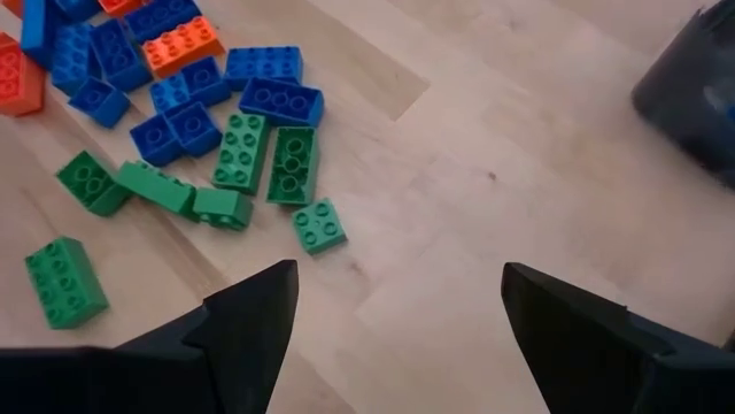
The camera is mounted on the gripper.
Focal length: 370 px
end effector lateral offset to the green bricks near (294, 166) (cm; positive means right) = -7.1
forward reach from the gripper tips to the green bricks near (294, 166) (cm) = 19.3
